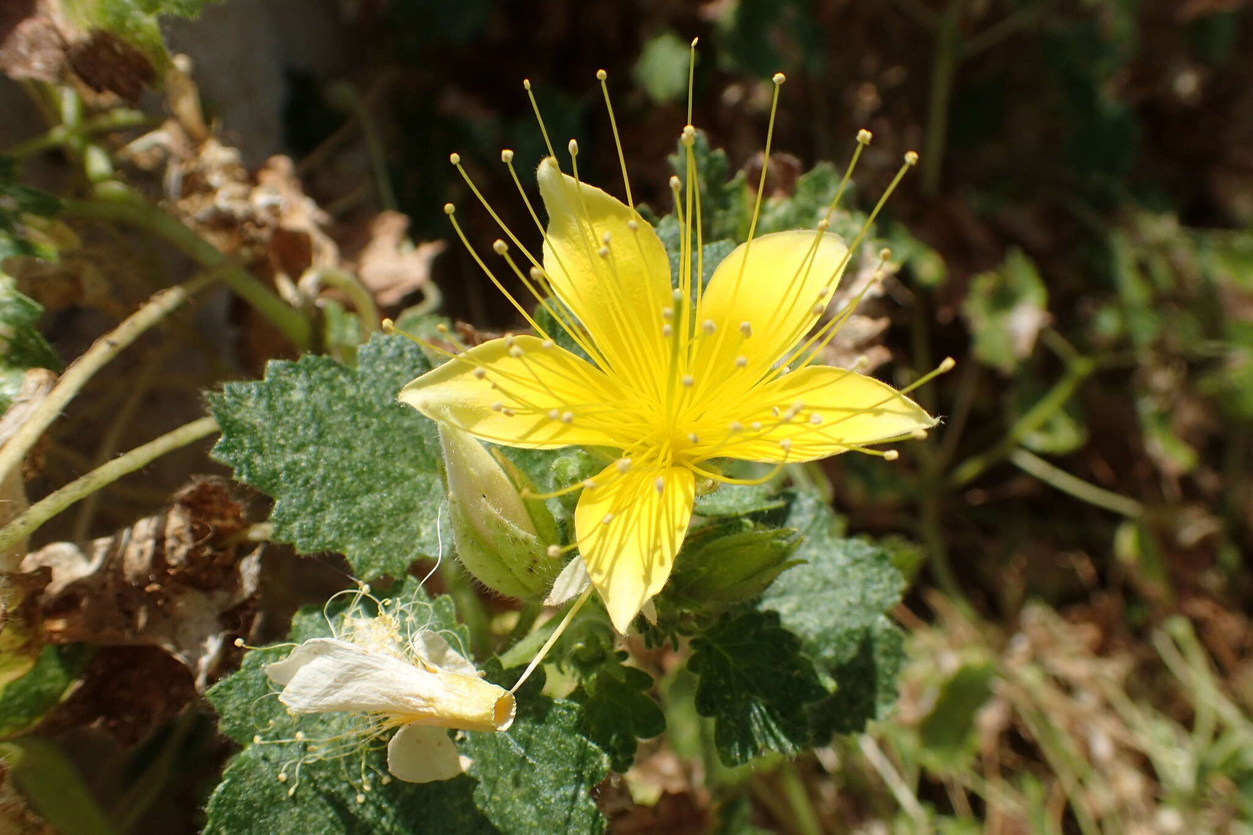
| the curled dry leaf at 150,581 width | 0.019 m |
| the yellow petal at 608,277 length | 0.025 m |
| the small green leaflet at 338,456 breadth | 0.026 m |
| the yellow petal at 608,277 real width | 0.011 m |
